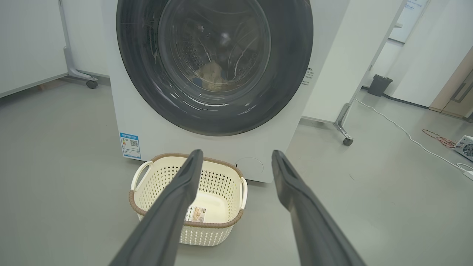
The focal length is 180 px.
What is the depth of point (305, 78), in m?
0.494
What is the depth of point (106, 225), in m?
0.491
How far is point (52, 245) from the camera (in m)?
0.421
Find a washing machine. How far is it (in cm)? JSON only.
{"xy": [215, 60], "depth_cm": 51.8}
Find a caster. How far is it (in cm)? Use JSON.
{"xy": [91, 83], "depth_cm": 120.1}
